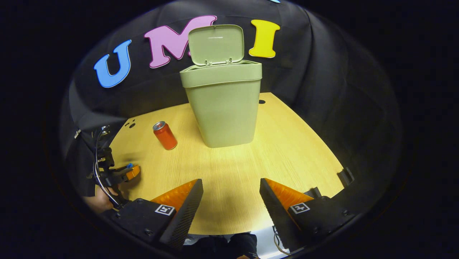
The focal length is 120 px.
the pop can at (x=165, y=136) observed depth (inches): 14.0
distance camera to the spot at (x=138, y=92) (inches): 19.2
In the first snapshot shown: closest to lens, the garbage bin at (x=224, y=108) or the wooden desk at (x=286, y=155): garbage bin
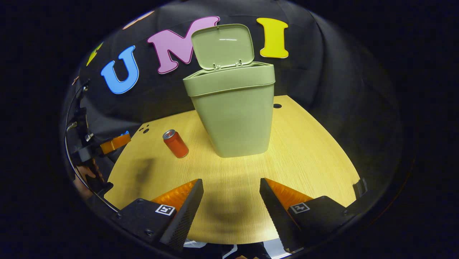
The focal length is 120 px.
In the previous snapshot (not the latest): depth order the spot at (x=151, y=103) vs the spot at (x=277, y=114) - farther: spot at (x=151, y=103)
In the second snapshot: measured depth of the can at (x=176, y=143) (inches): 14.2
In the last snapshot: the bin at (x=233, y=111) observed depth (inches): 9.5
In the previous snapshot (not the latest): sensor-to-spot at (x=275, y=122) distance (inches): 18.2
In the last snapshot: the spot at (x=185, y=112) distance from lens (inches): 27.9
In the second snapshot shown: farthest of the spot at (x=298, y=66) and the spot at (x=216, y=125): spot at (x=298, y=66)
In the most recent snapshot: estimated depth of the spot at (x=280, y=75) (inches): 20.2
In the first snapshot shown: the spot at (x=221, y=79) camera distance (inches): 8.7
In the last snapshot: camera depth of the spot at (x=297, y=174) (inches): 10.2
